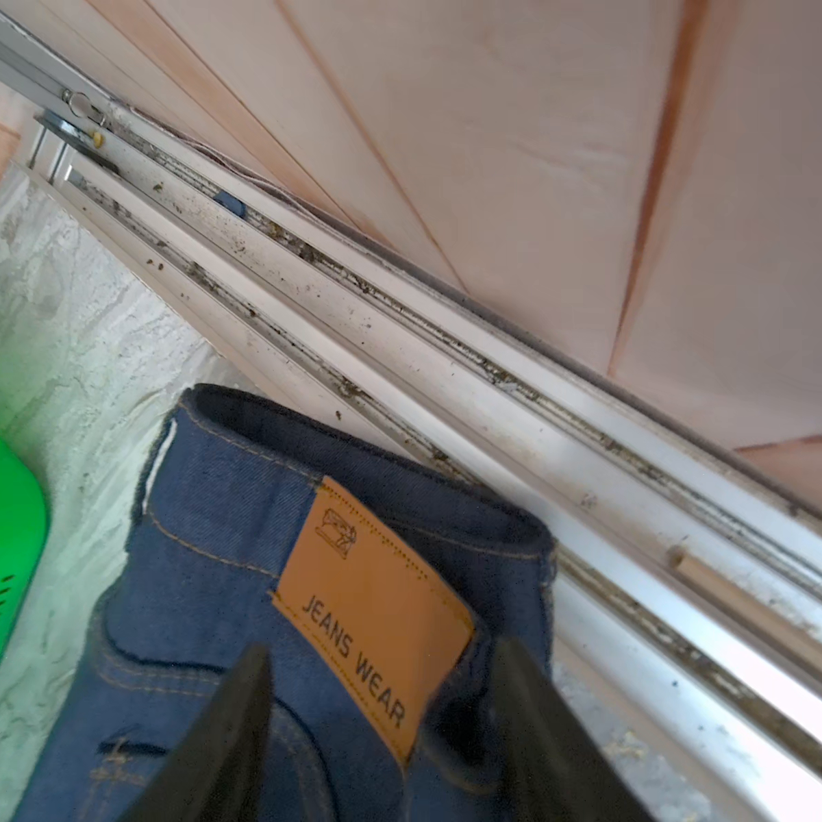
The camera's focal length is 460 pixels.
[request] If one person said the small line emblem at x=336, y=529 is left of the rail at x=532, y=455 and another said the rail at x=532, y=455 is left of the small line emblem at x=336, y=529, which claim would be wrong, the second claim or the first claim?
[reply] the second claim
[request] Suppose the robot picks up the small line emblem at x=336, y=529, then the rail at x=532, y=455. Which way does its hand move between the picks, right or left?
[reply] right
[request] If the camera were focused on the rail at x=532, y=455, would switching to the small line emblem at x=336, y=529 mean focusing nearer?
[reply] yes
